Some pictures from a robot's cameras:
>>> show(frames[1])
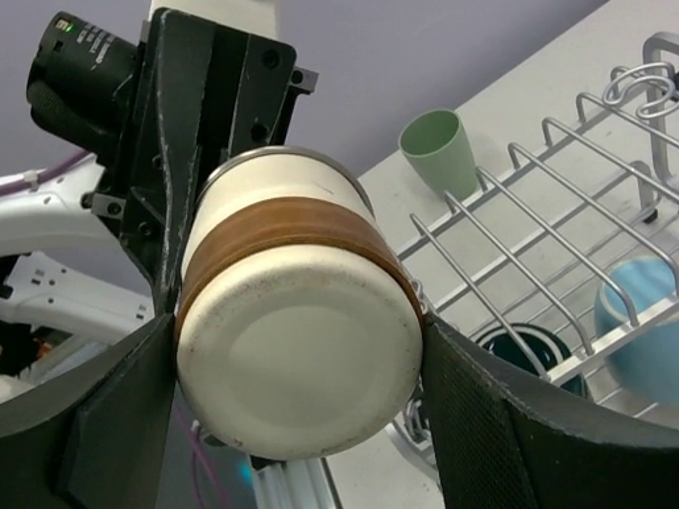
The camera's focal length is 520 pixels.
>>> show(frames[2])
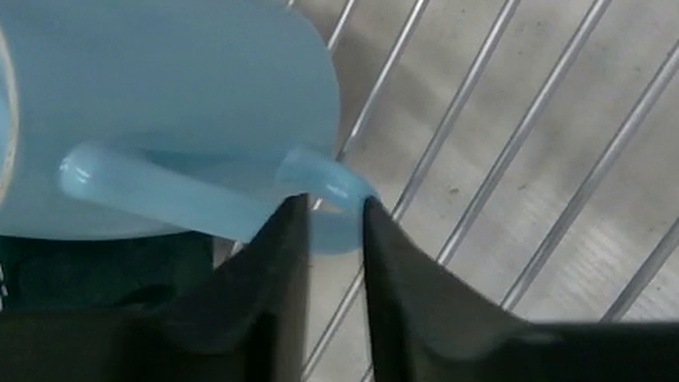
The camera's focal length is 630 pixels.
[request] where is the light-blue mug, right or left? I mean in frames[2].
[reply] left
